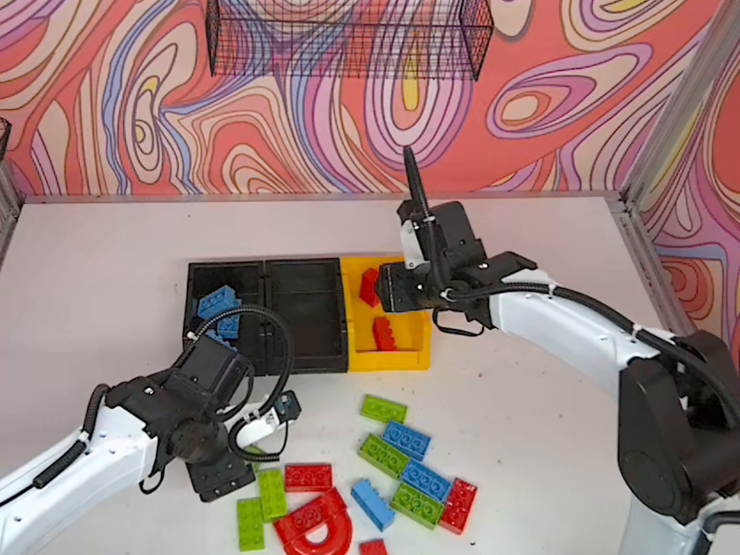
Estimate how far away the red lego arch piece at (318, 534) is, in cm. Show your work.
Edges: (286, 554), (349, 515)
True size ≈ 9.3 cm
Apparent size = sqrt((349 - 286)^2 + (554 - 515)^2) = 74 px
Focal length ≈ 650 px
Distance from the camera = focal length * true size / apparent size = 650 * 9.3 / 74 = 81.7 cm
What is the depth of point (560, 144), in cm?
121.0
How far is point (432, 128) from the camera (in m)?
1.181
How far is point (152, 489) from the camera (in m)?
0.663
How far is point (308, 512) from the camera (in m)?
0.846
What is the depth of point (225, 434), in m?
0.727
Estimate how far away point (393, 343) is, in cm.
102.8
